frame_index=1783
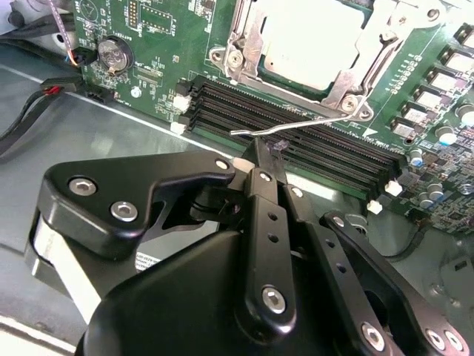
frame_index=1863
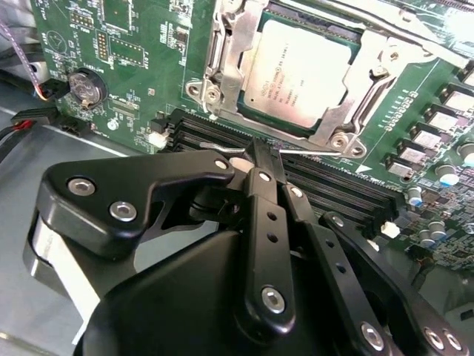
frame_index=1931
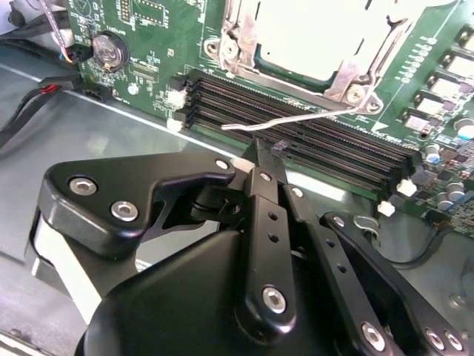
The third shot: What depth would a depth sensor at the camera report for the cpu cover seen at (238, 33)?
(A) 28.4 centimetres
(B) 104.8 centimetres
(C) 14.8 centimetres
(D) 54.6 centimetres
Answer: (C) 14.8 centimetres
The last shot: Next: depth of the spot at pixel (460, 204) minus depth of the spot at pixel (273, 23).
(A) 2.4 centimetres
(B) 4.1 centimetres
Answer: (B) 4.1 centimetres
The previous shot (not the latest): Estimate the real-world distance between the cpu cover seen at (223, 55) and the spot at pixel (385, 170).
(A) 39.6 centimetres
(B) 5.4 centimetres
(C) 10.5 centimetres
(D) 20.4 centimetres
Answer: (C) 10.5 centimetres
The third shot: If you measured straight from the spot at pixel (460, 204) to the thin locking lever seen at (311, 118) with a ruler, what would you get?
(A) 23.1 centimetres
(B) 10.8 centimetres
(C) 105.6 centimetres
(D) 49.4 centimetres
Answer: (B) 10.8 centimetres
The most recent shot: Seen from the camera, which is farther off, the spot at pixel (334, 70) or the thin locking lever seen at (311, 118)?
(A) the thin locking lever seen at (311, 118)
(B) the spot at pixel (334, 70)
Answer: (A) the thin locking lever seen at (311, 118)
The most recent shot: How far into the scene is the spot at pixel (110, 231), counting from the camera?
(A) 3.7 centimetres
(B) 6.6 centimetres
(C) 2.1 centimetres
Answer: (B) 6.6 centimetres
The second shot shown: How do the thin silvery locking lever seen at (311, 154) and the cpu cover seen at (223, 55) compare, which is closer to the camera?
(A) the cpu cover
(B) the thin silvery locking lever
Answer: (A) the cpu cover
